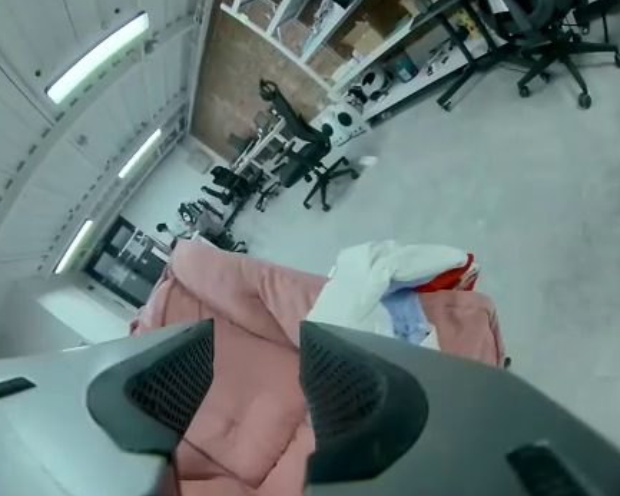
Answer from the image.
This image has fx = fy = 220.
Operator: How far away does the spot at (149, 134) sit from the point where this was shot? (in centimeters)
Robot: It's 312.8 cm away.
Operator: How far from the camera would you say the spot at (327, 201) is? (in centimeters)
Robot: 204.9 cm from the camera.
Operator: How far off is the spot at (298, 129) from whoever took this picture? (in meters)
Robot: 1.666 m or so.
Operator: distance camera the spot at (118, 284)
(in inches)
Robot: Around 150.0 in.
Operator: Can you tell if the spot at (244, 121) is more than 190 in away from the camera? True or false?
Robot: false
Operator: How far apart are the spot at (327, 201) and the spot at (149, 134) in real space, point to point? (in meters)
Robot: That's roughly 3.850 m.
